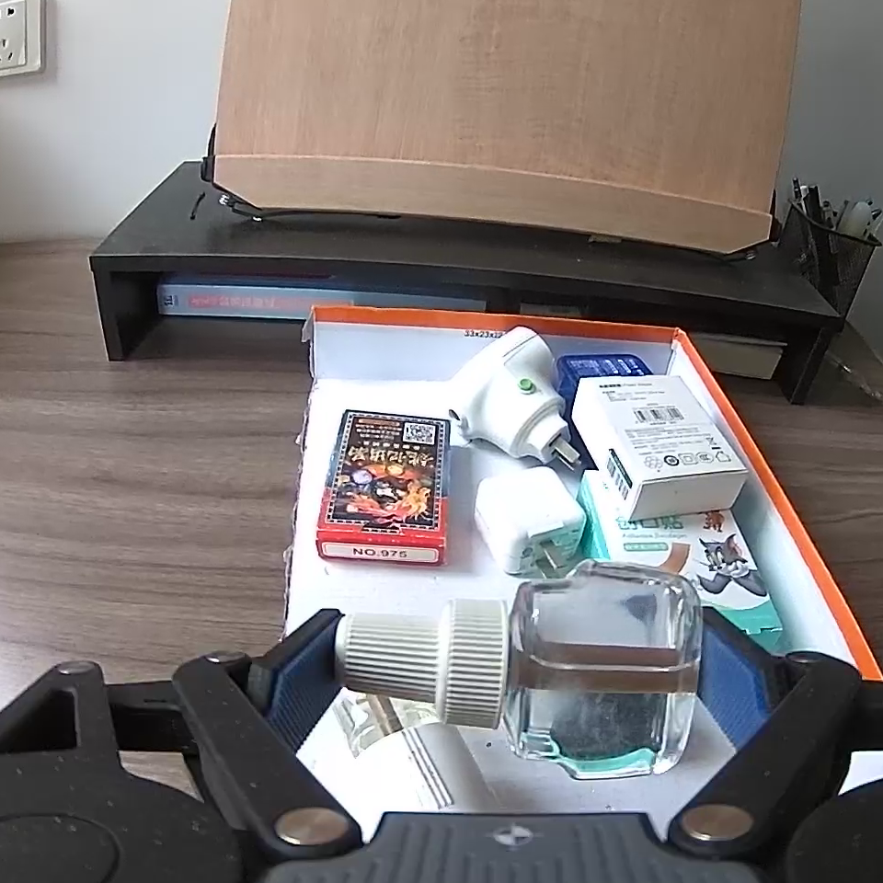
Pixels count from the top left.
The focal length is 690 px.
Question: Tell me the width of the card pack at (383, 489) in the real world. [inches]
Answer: About 2.2 in across.

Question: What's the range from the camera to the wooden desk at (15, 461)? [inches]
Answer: I'd estimate 12.1 in.

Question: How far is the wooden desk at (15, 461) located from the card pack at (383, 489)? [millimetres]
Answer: Estimated: 218 mm.

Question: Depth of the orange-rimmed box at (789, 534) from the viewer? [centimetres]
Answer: The depth is 30.1 cm.

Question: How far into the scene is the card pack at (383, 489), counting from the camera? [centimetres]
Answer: That's 31.2 cm.

